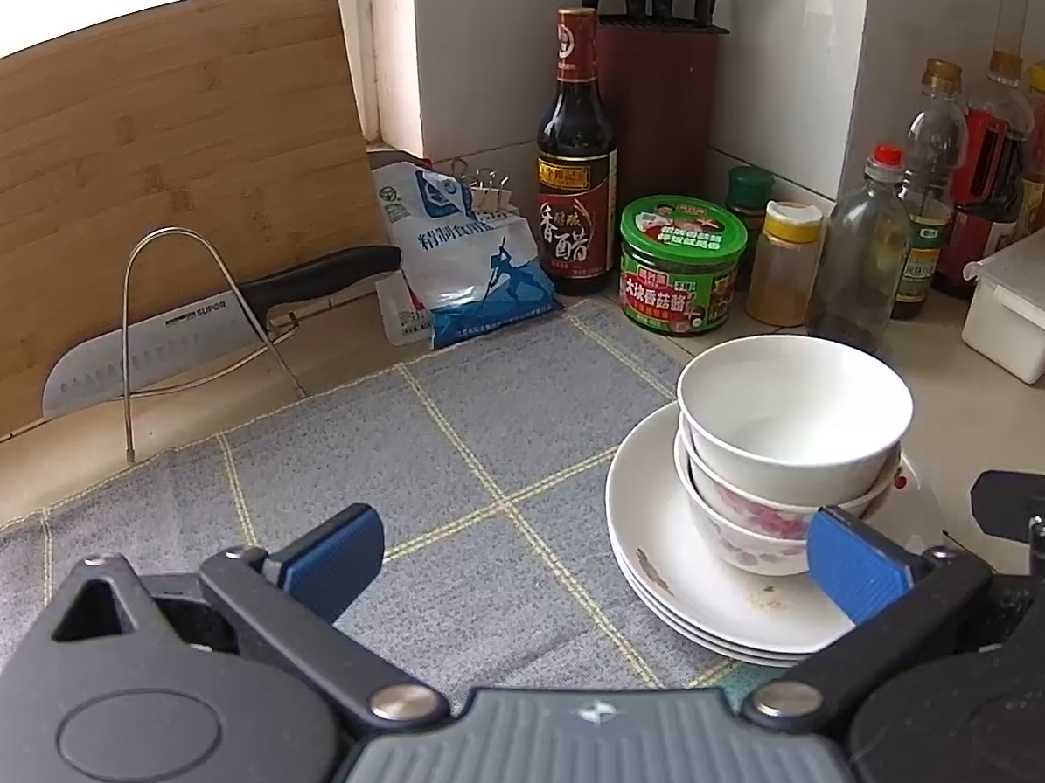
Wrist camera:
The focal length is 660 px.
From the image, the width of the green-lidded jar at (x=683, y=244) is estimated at 0.09 m.
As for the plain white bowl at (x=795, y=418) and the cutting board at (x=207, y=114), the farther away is the cutting board.
